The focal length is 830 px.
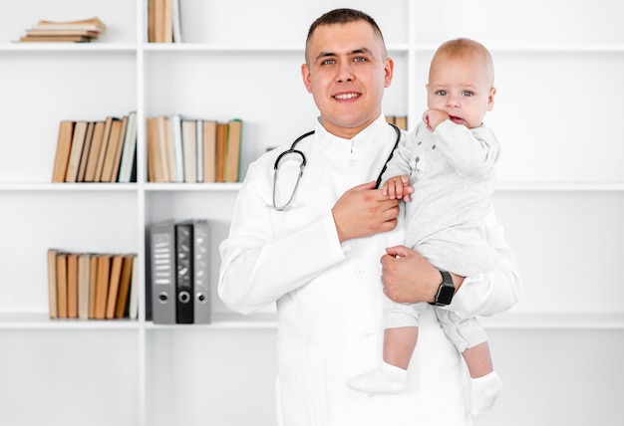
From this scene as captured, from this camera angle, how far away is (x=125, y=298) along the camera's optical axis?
323 centimetres

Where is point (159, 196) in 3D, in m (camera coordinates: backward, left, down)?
(-3.38, 0.62, -0.07)

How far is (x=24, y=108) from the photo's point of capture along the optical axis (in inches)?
133

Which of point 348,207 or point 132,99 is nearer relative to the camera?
point 348,207

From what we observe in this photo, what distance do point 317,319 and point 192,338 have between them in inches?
69.3

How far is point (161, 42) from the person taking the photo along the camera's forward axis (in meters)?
3.18

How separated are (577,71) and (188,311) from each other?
71.4 inches

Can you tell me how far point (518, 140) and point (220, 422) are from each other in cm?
169

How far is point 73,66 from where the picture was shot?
3359 millimetres

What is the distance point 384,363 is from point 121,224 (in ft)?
6.34

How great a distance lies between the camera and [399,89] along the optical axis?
10.9 feet

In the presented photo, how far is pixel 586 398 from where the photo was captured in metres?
3.42

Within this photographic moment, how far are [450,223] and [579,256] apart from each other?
183cm

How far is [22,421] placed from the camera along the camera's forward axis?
3.46 meters

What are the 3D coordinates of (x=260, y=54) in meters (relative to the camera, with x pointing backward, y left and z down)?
(-3.31, 0.20, -0.63)

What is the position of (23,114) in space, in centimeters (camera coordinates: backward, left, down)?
(-337, 117, -40)

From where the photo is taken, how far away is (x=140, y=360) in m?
3.16

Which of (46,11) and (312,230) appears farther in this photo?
(46,11)

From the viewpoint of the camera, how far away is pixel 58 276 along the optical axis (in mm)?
3230

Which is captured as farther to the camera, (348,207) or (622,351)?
(622,351)

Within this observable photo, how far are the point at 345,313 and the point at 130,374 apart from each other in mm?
1915
